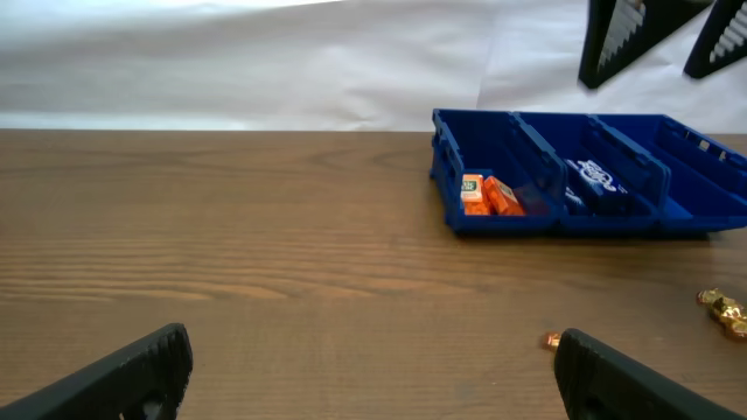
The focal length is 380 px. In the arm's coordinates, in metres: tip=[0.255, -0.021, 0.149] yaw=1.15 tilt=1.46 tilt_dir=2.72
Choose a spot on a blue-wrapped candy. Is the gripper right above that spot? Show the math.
Blue-wrapped candy: pixel (598, 175)
Where the gripper would land: below the image
Error right in the image ≈ 0.235 m
Error up in the image ≈ 0.314 m
Image right, in the arm's axes = (cos(yaw), sin(yaw)) = (cos(1.15), sin(1.15)) = (0.408, 0.913)
Image up, in the arm's axes = (-sin(yaw), cos(yaw)) = (-0.913, 0.408)
Move = error right × image right + error up × image up = 0.235 × (0.408, 0.913) + 0.314 × (-0.913, 0.408) = (-0.191, 0.343) m
New position = tip + move = (0.255, -0.021) + (-0.191, 0.343) = (0.064, 0.322) m
Distance to move = √((-0.191)² + 0.343²) = 0.393 m
Lined up (within 0.02 m)? 0.393 ≥ 0.02, so no
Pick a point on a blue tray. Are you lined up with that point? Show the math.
Blue tray: pixel (490, 222)
Where the gripper would land: below the image
Error right in the image ≈ 0.111 m
Error up in the image ≈ 0.249 m
Image right, in the arm's axes = (cos(yaw), sin(yaw)) = (cos(1.15), sin(1.15)) = (0.408, 0.913)
Image up, in the arm's axes = (-sin(yaw), cos(yaw)) = (-0.913, 0.408)
Move = error right × image right + error up × image up = 0.111 × (0.408, 0.913) + 0.249 × (-0.913, 0.408) = (-0.182, 0.203) m
New position = tip + move = (0.255, -0.021) + (-0.182, 0.203) = (0.073, 0.182) m
Distance to move = √((-0.182)² + 0.203²) = 0.273 m
Lined up (within 0.02 m)? 0.273 ≥ 0.02, so no
